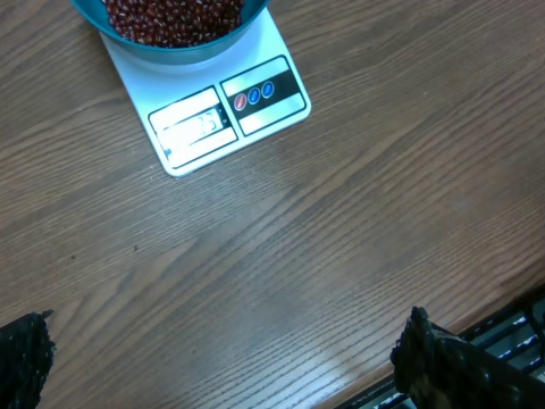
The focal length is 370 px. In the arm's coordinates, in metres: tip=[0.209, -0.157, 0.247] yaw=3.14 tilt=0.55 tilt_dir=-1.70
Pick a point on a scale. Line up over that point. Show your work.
Scale: pixel (214, 103)
Spot straight below the gripper: (208, 265)
Gap right in the picture ≈ 0.002 m
Gap up in the picture ≈ 0.149 m
Picture right, in the arm's axes = (cos(yaw), sin(yaw)) = (cos(3.14), sin(3.14)) = (-1.000, 0.002)
Picture up, in the arm's axes = (-sin(yaw), cos(yaw)) = (-0.002, -1.000)
Move = gap right × picture right + gap up × picture up = 0.002 × (-1.000, 0.002) + 0.149 × (-0.002, -1.000) = (-0.002, -0.149) m
New position = tip + move = (0.209, -0.157) + (-0.002, -0.149) = (0.207, -0.306) m
Distance to move = √((-0.002)² + (-0.149)²) = 0.149 m
Lined up before the move (within 0.02 m)? 0.149 ≥ 0.02, so no
